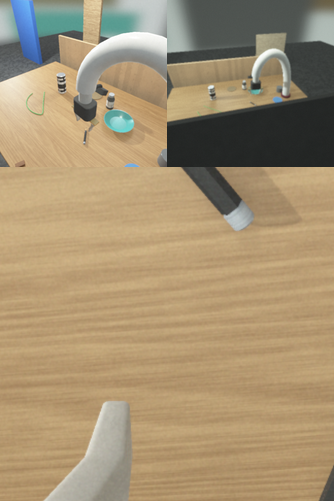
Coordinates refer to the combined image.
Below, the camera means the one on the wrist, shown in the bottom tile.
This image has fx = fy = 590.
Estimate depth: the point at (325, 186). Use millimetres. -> 226 mm
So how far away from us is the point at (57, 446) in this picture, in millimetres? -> 305 mm
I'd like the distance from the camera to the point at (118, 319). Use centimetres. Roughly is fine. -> 26 cm
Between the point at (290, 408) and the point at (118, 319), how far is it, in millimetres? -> 95 mm
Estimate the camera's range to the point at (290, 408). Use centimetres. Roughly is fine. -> 29 cm
